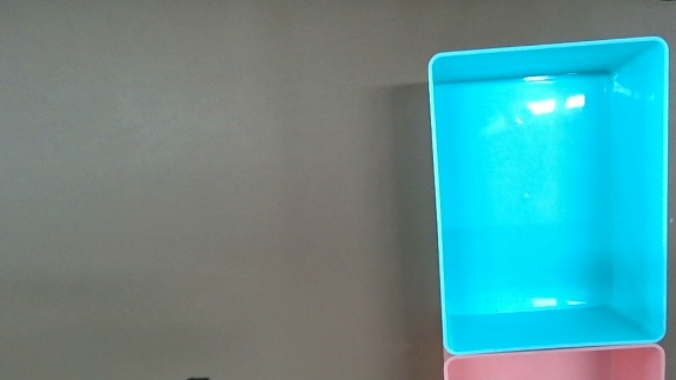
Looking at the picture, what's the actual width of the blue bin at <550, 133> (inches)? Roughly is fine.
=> 10 in or so.
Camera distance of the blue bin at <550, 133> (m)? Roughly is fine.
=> I'd say 0.57 m.
